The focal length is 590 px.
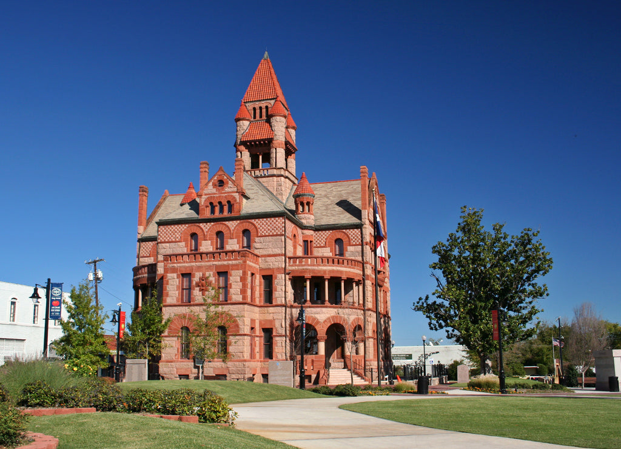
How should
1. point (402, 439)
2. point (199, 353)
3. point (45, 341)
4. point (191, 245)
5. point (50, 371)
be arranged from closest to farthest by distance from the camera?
point (402, 439)
point (50, 371)
point (45, 341)
point (199, 353)
point (191, 245)

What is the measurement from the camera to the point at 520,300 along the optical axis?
153ft

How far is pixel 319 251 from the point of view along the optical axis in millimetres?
52656

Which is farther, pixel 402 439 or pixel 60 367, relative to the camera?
pixel 60 367

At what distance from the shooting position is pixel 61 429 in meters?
13.1

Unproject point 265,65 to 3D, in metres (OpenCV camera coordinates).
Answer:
(-4.89, -17.48, 65.19)

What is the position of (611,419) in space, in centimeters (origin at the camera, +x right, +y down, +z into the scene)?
(966, 625, 1905)

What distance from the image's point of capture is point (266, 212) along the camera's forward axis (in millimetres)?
48688

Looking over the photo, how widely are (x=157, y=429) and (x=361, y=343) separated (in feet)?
125

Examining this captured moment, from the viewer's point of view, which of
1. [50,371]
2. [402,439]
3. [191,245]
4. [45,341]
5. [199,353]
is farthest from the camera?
[191,245]

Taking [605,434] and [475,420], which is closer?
[605,434]

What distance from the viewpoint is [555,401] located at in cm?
2619

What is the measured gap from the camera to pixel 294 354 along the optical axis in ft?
152

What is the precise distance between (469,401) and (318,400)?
761 cm

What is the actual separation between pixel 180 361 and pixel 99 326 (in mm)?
7174

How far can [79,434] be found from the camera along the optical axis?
1262 cm

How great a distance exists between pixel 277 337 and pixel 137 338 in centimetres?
1054

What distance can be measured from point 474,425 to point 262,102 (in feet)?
158

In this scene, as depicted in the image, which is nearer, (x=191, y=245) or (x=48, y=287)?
(x=48, y=287)

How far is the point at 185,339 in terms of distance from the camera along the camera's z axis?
45062 millimetres

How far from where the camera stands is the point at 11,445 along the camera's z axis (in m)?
10.8

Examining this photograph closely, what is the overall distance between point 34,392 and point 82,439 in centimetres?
617

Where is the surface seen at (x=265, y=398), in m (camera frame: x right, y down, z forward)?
(-2.22, 8.69, 29.61)
